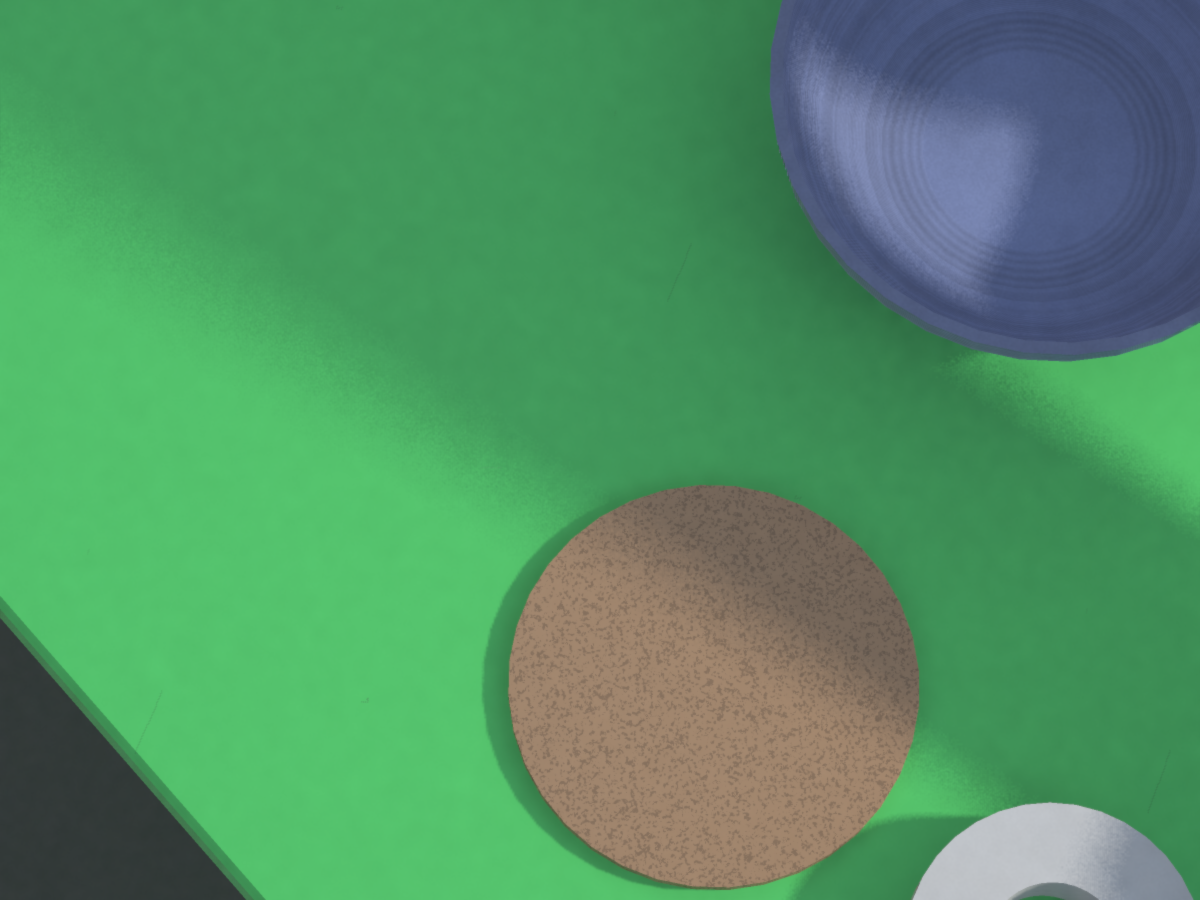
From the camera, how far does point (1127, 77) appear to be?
3.141 ft

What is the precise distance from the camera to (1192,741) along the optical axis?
0.916 metres

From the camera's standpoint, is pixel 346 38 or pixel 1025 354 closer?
pixel 1025 354

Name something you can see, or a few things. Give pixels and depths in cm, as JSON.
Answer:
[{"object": "coaster", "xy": [713, 687], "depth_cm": 91.3}]

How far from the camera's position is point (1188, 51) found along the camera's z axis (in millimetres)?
952

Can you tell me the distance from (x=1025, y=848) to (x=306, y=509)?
19.1 centimetres

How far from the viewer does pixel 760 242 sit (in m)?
0.949

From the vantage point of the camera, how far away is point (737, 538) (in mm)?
924

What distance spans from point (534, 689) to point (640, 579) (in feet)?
0.122

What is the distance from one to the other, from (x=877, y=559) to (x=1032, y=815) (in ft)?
0.251

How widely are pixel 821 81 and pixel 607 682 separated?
0.157 metres

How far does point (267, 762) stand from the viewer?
35.85 inches

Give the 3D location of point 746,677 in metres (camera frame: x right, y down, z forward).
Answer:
(0.035, 0.054, 0.914)

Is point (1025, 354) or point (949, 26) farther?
point (949, 26)

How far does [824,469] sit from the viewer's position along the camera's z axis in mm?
933

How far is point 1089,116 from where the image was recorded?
95.5 centimetres

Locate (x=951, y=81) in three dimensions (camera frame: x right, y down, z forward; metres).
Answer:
(0.088, -0.092, 0.957)
